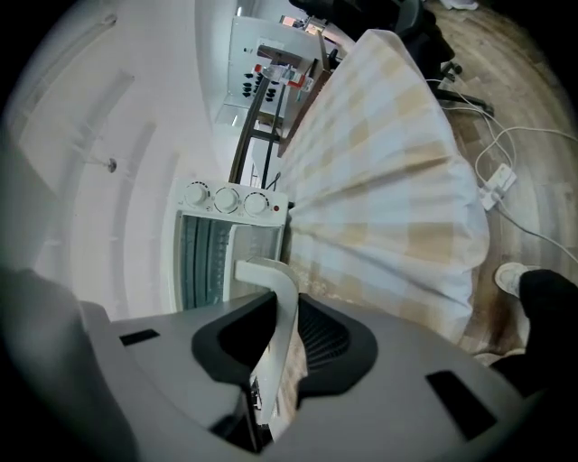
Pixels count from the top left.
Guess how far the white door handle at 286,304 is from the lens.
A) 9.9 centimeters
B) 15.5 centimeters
A
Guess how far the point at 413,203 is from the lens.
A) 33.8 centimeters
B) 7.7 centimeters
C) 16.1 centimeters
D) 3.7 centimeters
B
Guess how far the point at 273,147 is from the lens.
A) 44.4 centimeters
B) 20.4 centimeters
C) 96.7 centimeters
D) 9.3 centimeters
C
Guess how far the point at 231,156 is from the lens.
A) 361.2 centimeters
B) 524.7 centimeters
A
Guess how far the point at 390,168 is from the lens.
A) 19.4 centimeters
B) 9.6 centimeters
B
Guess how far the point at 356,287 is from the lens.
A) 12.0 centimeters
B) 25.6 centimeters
A
